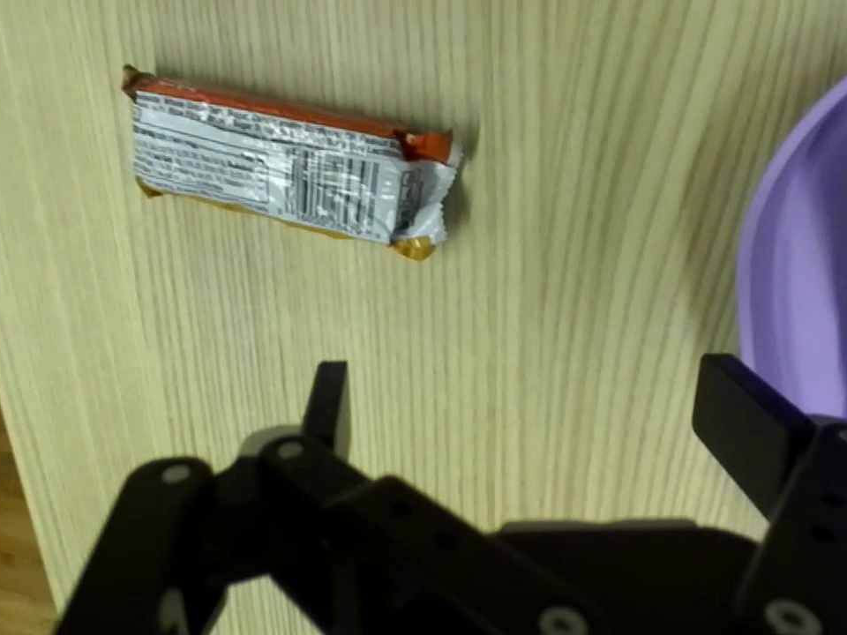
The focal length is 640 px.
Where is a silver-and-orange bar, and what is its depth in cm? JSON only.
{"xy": [290, 164], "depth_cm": 21.0}
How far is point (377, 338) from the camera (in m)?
0.254
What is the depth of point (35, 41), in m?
0.251
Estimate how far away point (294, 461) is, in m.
0.108
